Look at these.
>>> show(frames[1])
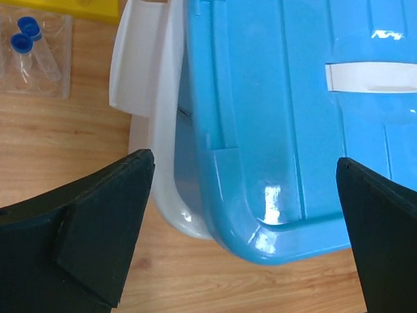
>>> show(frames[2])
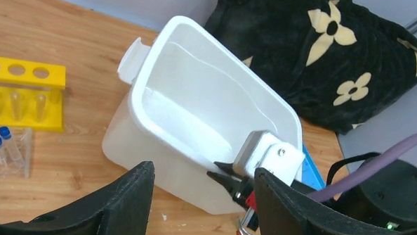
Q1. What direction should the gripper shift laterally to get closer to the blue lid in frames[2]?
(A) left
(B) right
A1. A

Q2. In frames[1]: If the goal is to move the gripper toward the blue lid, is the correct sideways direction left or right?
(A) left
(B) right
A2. B

